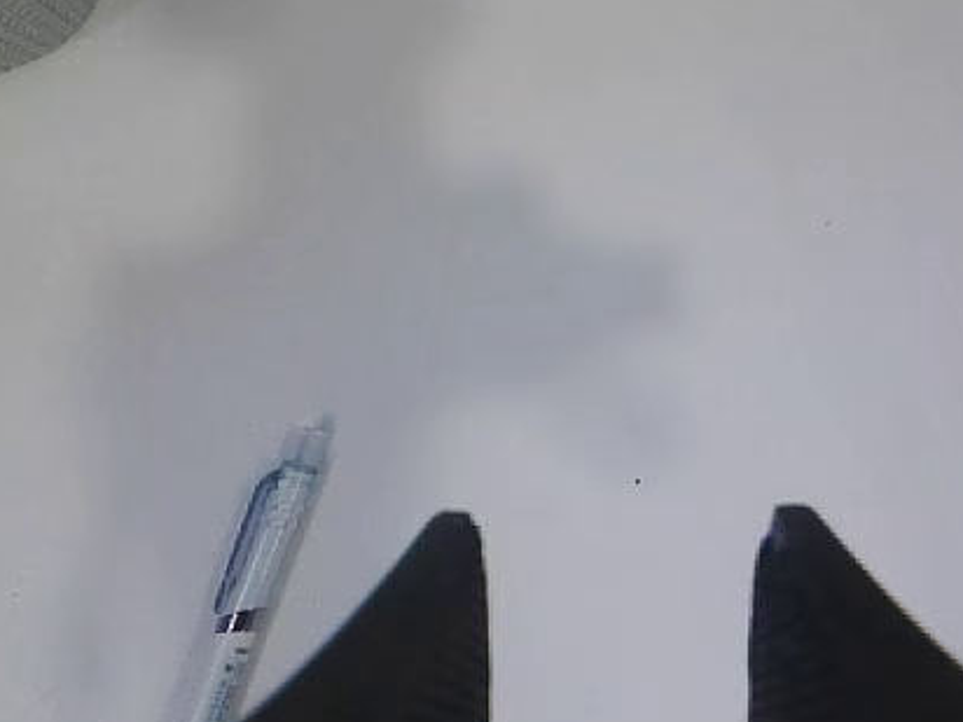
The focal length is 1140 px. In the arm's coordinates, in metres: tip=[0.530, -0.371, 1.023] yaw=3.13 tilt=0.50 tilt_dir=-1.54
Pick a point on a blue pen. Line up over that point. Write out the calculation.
Blue pen: at (251, 592)
Going straight down, the gripper lands at: (618, 441)
Error right in the image ≈ -0.108 m
Error up in the image ≈ -0.042 m
Image right, in the arm's axes = (cos(yaw), sin(yaw)) = (cos(3.13), sin(3.13)) = (-1.000, 0.012)
Image up, in the arm's axes = (-sin(yaw), cos(yaw)) = (-0.012, -1.000)
Move = error right * image right + error up * image up = -0.108 * (-1.000, 0.012) + (-0.042) * (-0.012, -1.000) = (0.109, 0.041) m
New position = tip + move = (0.530, -0.371) + (0.109, 0.041) = (0.639, -0.330) m
Distance to move = sqrt(0.109^2 + 0.041^2) = 0.116 m
Already lined up (within 0.02 m)? 0.116 >= 0.02, so no
